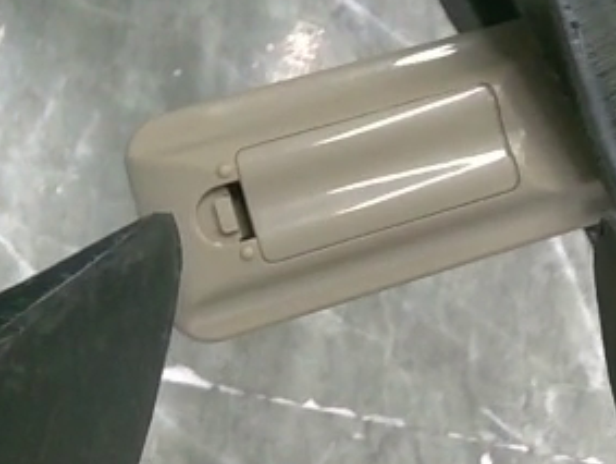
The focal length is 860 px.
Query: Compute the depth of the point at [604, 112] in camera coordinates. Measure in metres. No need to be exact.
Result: 0.17
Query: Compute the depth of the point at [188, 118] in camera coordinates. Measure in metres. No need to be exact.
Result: 0.18
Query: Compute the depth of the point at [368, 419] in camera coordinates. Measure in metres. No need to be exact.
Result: 0.37
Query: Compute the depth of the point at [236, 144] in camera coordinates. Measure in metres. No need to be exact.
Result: 0.18
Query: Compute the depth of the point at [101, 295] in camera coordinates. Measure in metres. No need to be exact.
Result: 0.12
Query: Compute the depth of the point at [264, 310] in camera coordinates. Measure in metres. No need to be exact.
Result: 0.18
